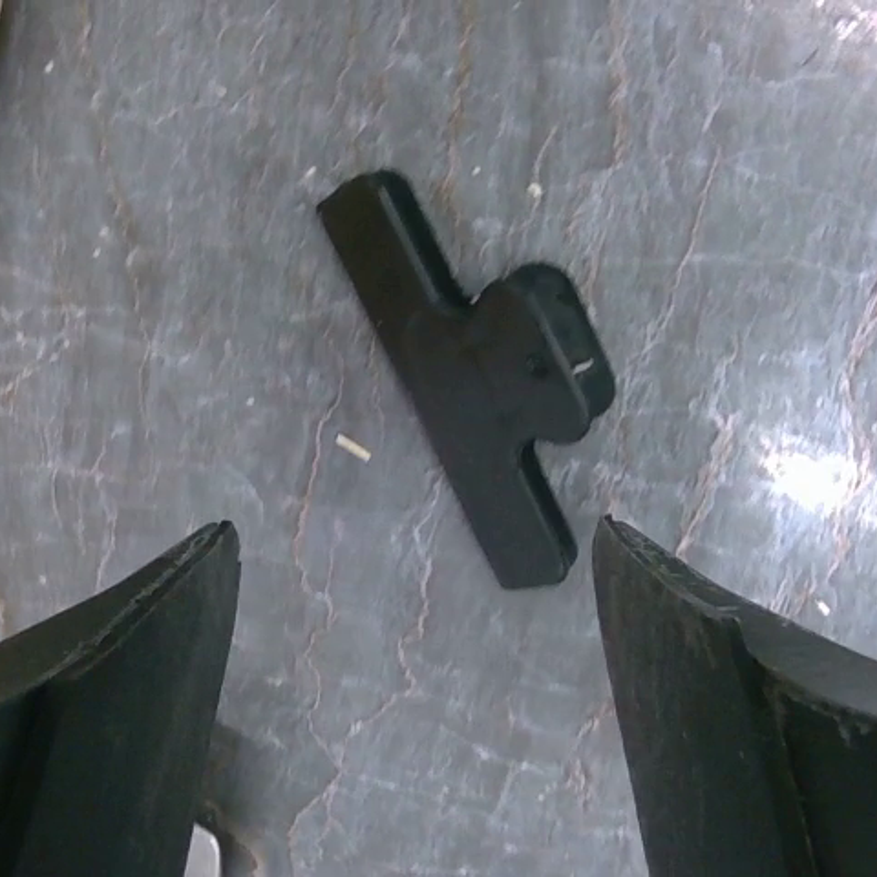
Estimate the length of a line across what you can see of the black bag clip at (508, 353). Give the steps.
Actual span ≈ 4.4 cm
Edge pixels: (412, 402), (587, 315)
Span in pixels = √((587 - 412)² + (402 - 315)²) = 195 px
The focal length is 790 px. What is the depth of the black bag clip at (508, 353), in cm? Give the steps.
Depth = focal length · actual span / span in pixels = 790 · 4.4 / 195 = 17.8 cm
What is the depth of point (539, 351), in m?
0.172
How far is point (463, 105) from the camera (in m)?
0.166
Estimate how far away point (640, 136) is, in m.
0.159
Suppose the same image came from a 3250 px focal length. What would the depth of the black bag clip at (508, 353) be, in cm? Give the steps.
Depth = focal length · actual span / span in pixels = 3250 · 4.4 / 195 = 73.3 cm
